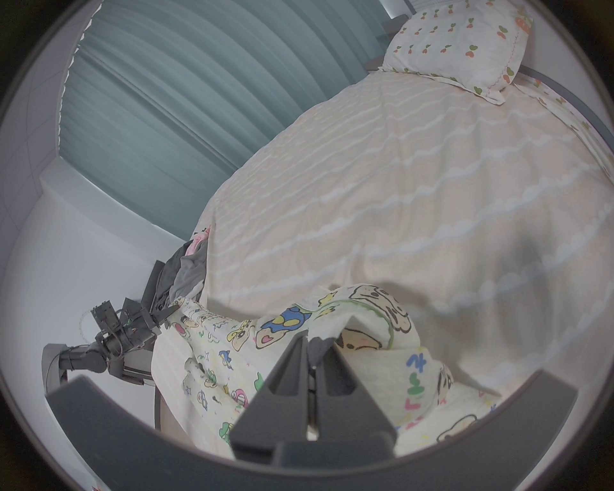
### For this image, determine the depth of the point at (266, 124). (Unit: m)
Close to 1.096 m.

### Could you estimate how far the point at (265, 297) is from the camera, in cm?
Close to 28.1 cm.

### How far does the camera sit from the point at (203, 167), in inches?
Approximately 52.6 in.

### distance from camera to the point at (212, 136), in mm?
Approximately 1113 mm.

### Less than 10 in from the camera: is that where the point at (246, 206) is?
no

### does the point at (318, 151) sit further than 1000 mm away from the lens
no

